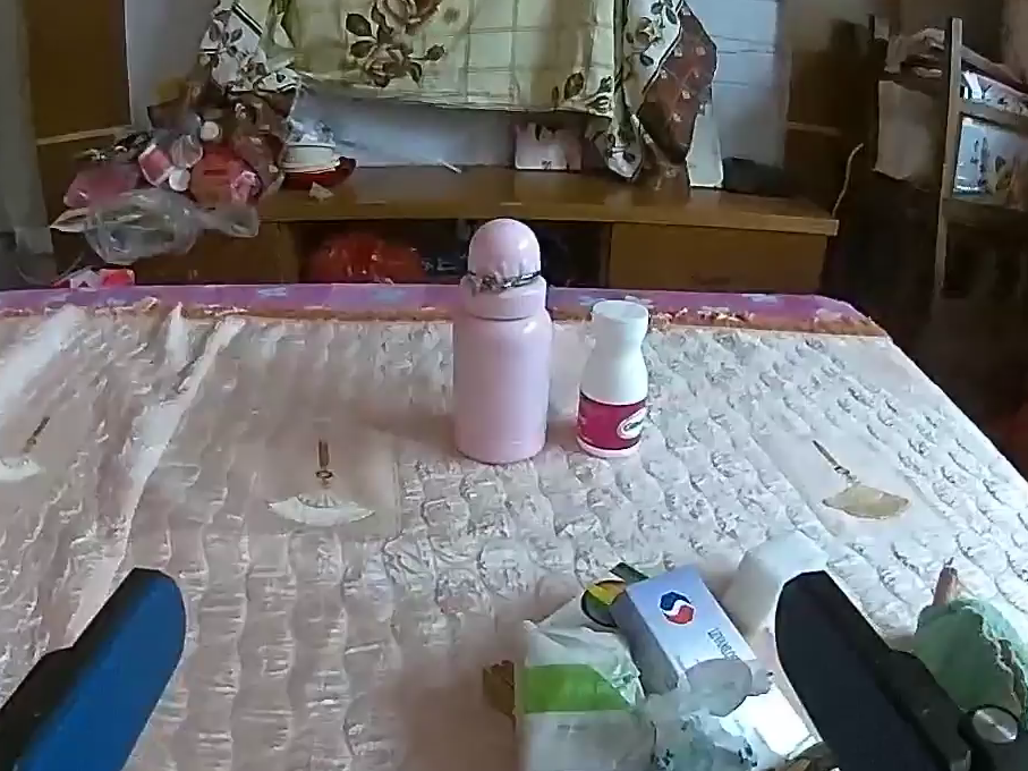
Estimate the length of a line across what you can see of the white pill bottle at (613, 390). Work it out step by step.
Physical span ≈ 11.4 cm
Endpoints: (606, 457), (623, 300)
Apparent span = √((623 - 606)² + (457 - 300)²) = 158 px
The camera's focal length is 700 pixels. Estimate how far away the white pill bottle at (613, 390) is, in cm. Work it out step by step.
Depth = focal length · physical span / apparent span = 700 · 11.4 / 158 = 50.5 cm
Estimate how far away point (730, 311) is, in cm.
77.2
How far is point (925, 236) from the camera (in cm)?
127.2
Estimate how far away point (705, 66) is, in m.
1.484
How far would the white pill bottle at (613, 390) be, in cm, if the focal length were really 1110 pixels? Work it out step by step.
Depth = focal length · physical span / apparent span = 1110 · 11.4 / 158 = 80.1 cm
